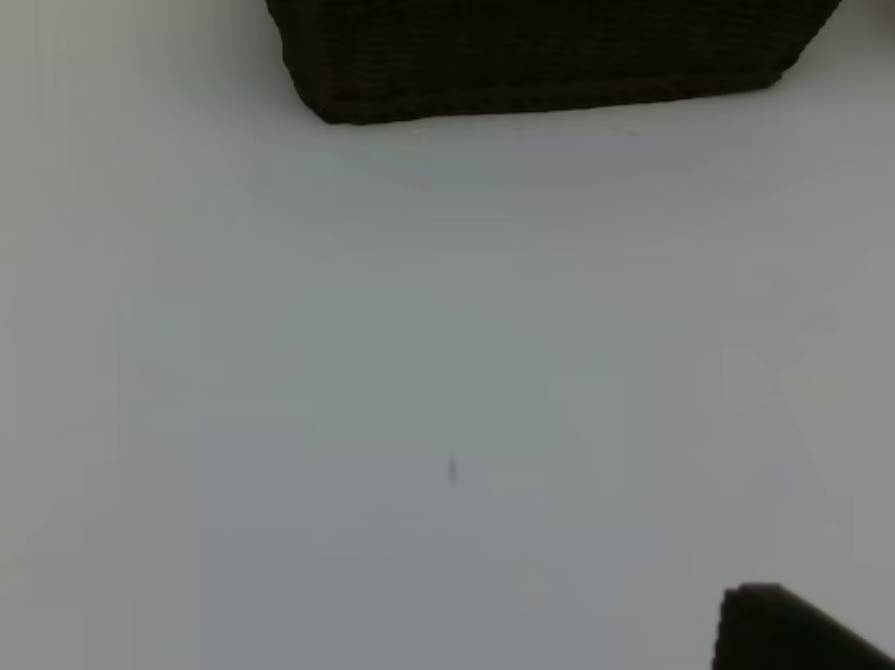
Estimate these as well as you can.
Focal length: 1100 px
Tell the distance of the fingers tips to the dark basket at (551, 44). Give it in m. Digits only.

0.41

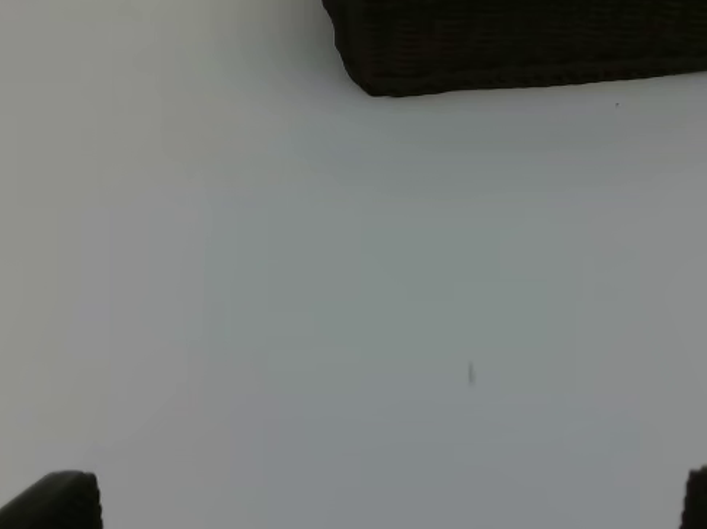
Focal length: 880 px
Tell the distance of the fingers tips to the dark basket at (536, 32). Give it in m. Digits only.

0.40

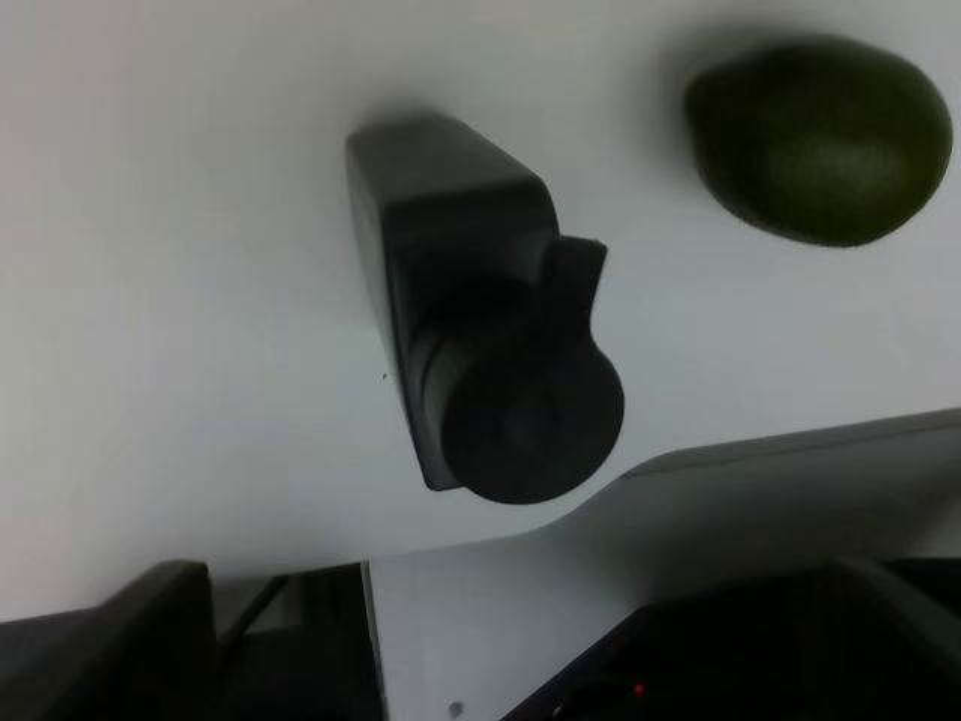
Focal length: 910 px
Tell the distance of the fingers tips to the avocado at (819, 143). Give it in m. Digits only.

0.17

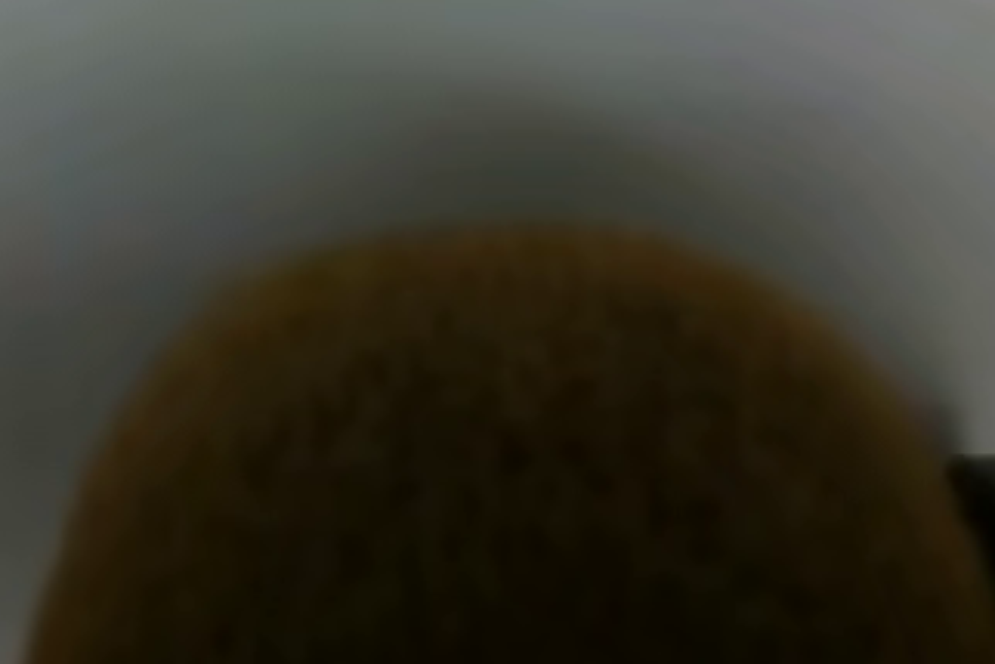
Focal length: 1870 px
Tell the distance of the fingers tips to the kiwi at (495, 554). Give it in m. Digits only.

0.03

